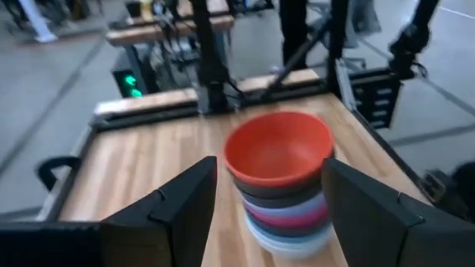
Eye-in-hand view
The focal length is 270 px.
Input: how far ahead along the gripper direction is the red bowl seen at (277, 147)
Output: 28.7 centimetres.
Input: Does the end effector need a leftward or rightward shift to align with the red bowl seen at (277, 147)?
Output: Right.
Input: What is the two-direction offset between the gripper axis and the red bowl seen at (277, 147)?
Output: Right 3.2 centimetres, down 12.4 centimetres.
